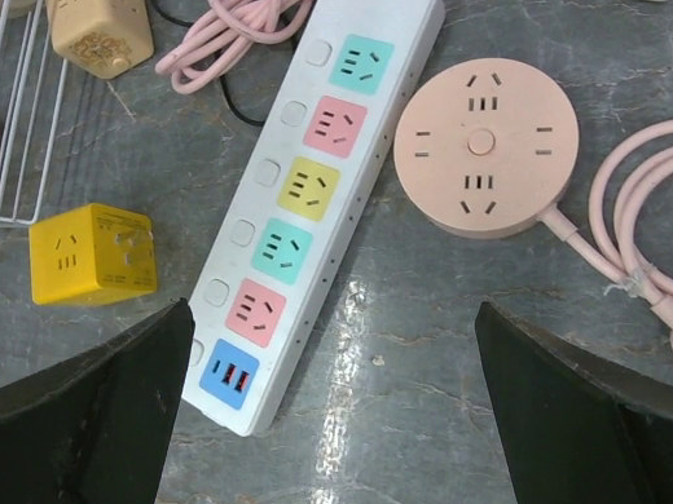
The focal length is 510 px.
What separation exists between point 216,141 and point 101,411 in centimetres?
30.9

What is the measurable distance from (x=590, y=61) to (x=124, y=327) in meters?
0.367

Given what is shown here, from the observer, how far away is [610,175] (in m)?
0.276

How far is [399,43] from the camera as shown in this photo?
304 millimetres

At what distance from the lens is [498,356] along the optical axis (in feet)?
0.426

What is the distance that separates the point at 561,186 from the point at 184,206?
261mm

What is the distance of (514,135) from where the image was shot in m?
0.274

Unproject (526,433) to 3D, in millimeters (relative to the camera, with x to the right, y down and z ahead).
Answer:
(42, 40, 111)

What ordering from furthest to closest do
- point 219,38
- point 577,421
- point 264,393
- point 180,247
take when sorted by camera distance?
point 180,247 → point 219,38 → point 264,393 → point 577,421

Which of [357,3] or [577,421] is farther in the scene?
[357,3]

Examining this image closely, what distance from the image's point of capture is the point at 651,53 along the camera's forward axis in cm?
28.1

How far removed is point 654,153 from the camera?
0.894 feet

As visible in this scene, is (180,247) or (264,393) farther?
(180,247)

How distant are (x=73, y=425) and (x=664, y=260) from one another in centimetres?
28.6

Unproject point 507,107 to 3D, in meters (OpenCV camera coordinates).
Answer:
(0.095, -0.080, 0.277)

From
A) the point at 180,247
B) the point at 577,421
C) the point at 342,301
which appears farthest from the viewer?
the point at 180,247

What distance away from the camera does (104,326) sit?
0.395 m

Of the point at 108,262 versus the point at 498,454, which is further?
the point at 108,262

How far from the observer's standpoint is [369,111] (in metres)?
0.305

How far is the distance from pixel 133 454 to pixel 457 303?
0.226 meters

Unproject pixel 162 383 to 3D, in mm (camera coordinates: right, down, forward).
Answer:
(-43, 33, 127)

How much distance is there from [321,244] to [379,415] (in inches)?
4.34

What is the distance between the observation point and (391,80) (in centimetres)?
30.3
